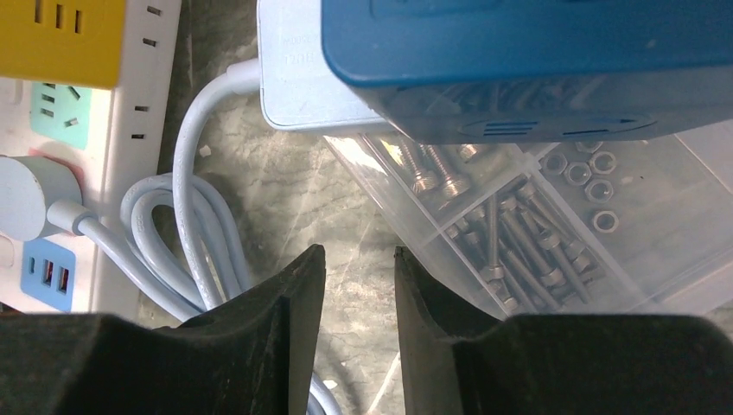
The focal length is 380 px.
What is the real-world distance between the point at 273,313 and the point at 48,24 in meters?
0.14

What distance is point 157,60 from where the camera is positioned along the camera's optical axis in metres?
0.17

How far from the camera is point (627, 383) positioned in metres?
0.03

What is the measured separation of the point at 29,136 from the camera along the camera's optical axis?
0.17 metres

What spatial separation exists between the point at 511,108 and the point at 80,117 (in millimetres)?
179

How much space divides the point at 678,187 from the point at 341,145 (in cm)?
13.9

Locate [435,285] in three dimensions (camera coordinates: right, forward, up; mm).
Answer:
(16, 99, -21)

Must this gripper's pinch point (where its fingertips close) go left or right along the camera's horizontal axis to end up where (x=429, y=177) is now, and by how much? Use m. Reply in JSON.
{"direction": "right", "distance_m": 0.031}

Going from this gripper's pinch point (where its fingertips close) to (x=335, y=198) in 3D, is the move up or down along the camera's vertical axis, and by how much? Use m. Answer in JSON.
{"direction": "up", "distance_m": 0.022}

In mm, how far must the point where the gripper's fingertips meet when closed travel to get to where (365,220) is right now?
36

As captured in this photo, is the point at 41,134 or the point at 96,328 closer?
the point at 96,328

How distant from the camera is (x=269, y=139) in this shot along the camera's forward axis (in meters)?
0.19

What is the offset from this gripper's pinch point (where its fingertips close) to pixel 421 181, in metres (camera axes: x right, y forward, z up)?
(0.027, 0.018, 0.029)

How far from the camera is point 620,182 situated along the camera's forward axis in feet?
0.49

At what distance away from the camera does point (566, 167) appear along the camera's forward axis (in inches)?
6.13

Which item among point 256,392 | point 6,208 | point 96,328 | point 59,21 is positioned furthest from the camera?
point 6,208

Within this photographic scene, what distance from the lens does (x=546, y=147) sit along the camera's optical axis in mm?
157

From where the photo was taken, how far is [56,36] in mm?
137

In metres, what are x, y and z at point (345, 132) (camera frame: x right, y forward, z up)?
(-0.009, 0.115, 0.022)

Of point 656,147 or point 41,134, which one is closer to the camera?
point 656,147

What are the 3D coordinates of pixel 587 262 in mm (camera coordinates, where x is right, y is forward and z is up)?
(91, 158, -24)

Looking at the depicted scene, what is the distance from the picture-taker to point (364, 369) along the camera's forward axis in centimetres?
19.3

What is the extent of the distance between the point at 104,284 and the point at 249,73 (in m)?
0.13

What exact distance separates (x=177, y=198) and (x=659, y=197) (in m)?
0.19

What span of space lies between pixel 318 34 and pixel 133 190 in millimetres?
119

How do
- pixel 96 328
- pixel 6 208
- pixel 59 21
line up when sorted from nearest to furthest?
pixel 96 328
pixel 59 21
pixel 6 208
